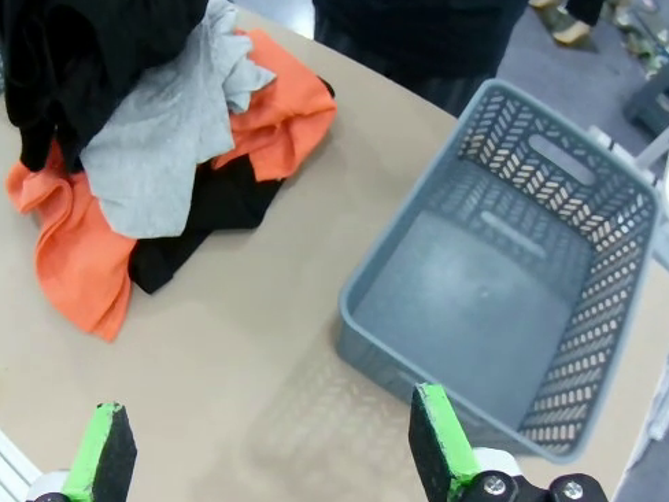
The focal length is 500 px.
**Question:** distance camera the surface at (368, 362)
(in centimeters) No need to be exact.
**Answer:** 41 cm

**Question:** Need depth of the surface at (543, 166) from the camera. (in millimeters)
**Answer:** 511 mm

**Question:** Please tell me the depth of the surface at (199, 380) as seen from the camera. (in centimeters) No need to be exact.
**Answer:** 44 cm

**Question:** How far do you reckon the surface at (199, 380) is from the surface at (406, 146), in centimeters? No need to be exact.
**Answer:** 35 cm

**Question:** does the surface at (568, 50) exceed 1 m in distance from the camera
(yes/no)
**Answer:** yes

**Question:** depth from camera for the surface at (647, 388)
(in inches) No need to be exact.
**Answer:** 19 in

